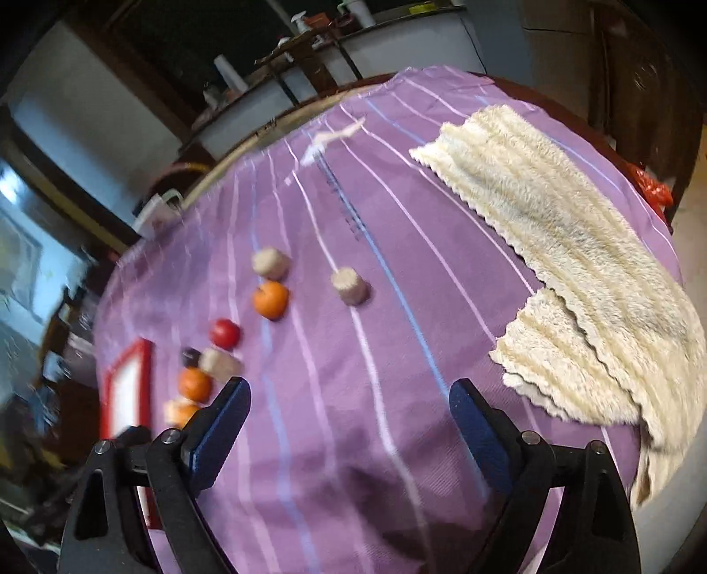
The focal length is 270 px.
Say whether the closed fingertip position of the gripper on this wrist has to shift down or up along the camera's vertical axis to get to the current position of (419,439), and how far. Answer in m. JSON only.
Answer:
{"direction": "down", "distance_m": 0.048}

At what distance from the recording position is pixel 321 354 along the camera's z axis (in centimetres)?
21.6

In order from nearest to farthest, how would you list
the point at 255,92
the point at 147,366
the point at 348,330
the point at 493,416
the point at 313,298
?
the point at 493,416 < the point at 348,330 < the point at 313,298 < the point at 147,366 < the point at 255,92

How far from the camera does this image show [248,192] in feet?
1.42

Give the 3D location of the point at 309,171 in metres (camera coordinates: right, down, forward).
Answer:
(-0.055, -0.184, 0.339)

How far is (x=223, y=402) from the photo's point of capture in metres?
0.09

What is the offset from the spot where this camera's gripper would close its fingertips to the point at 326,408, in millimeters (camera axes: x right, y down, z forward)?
(-18, 41, 63)

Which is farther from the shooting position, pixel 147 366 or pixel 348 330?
pixel 147 366

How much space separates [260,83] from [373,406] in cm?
160.4

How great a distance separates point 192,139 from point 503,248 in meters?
1.77

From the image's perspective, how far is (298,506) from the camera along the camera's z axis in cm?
15.9

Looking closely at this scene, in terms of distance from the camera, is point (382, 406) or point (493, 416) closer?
point (493, 416)

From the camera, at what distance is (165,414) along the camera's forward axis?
27.8cm

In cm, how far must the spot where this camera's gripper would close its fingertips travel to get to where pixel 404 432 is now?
6.5

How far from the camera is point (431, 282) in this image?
0.20 metres

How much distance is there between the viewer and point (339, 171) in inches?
12.71

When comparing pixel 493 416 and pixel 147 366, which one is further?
pixel 147 366

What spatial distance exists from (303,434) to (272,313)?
111mm

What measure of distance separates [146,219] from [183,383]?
0.44 m

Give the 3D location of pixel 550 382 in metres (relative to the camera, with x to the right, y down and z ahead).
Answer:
(0.119, 0.046, 0.124)

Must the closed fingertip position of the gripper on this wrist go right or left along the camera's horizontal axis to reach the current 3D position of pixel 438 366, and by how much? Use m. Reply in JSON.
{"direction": "right", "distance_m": 0.058}

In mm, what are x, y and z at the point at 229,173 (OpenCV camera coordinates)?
(-277, -304, 534)

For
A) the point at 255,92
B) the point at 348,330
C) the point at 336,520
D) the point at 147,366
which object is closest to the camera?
the point at 336,520

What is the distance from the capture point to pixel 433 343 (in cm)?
18.0

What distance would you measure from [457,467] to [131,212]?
2305mm

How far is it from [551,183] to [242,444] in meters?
0.36

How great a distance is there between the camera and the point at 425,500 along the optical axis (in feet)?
0.43
